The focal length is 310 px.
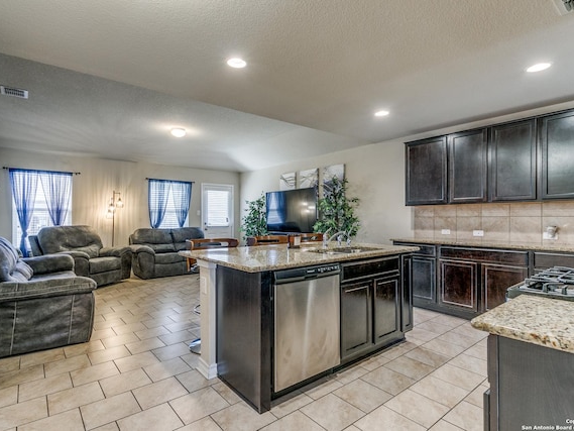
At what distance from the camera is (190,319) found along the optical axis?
3.93 metres

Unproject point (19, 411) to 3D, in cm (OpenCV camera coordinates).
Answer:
(-179, 131, 207)

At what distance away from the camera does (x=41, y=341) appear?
299 centimetres

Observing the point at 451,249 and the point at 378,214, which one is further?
the point at 378,214

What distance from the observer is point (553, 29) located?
2.14 m

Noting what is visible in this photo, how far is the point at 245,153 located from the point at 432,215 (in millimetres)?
4472

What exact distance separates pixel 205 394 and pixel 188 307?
2.30 m

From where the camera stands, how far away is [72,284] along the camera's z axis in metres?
3.15

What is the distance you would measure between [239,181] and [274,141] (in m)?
2.87

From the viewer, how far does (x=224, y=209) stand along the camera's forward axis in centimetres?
888

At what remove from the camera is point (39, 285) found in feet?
9.73

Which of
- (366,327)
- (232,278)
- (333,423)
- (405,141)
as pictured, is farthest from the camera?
(405,141)

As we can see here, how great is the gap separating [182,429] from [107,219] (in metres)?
6.33

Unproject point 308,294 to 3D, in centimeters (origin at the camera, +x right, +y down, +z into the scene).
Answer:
(16, 58, 231)

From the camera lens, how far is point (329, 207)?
584 centimetres

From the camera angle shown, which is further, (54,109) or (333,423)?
(54,109)

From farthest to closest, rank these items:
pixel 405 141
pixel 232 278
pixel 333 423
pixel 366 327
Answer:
pixel 405 141 → pixel 366 327 → pixel 232 278 → pixel 333 423

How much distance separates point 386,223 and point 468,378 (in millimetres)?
3051

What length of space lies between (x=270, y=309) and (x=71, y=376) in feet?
6.00

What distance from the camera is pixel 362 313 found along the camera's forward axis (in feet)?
8.92

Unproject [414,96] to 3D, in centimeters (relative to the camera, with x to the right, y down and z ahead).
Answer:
(136, -127, 333)

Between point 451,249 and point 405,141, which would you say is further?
point 405,141

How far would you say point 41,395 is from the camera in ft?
7.43
